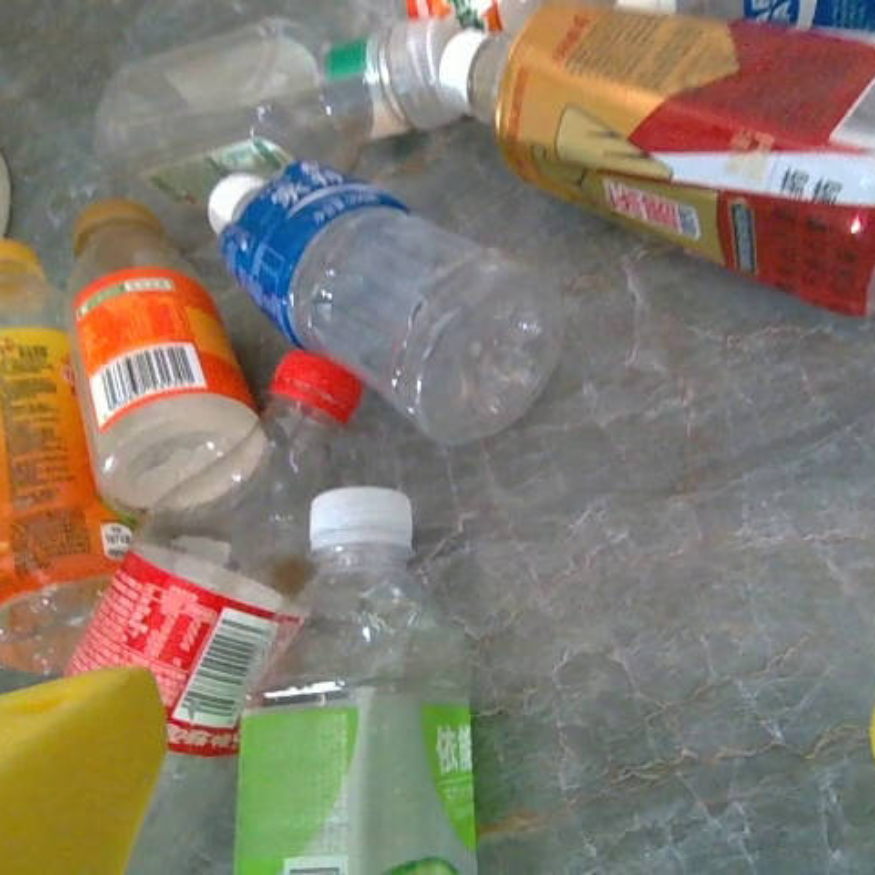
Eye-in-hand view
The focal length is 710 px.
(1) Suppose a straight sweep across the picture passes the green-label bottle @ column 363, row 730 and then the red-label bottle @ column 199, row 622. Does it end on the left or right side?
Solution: left
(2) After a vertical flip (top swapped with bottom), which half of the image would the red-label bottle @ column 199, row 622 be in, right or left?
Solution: left
